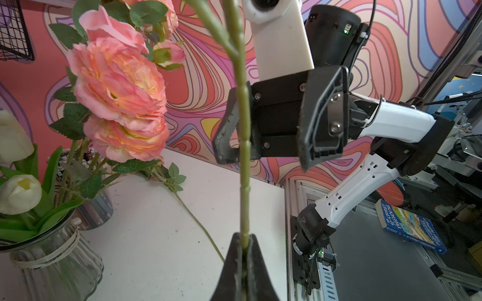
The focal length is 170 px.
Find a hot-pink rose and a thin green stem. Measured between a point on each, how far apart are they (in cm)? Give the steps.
Hot-pink rose: pixel (119, 85), depth ≈ 13.4 cm
Thin green stem: pixel (178, 197), depth ≈ 55.3 cm
Gap in the image plane ≈ 22.7 cm
Depth gap = 55.3 - 13.4 = 41.9 cm
Total distance = √(gap in the image plane² + depth gap²) = √(22.7² + 41.9²) = 47.7 cm
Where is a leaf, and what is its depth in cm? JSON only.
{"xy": [67, 34], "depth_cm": 20.8}
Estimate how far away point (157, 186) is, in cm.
57.2
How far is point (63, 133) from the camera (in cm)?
20.5
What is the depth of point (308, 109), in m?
0.11
